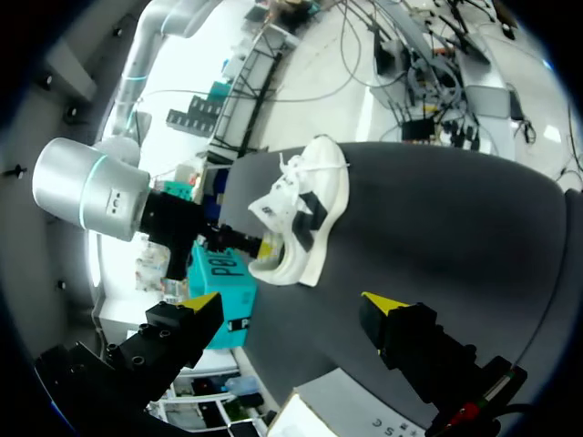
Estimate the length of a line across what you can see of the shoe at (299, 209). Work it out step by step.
True size ~ 12.6 cm
Edge pixels: (264, 196), (333, 223)
Apparent size = sqrt((333 - 264)**2 + (223 - 196)**2) = 74 px
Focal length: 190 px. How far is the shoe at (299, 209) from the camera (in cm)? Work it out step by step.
Distance = focal length * true size / apparent size = 190 * 12.6 / 74 = 32.4 cm
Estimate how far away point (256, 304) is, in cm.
54.5
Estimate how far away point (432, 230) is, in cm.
19.9
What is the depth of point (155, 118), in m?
2.085
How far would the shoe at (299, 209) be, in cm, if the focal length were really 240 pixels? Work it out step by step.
Distance = focal length * true size / apparent size = 240 * 12.6 / 74 = 40.9 cm
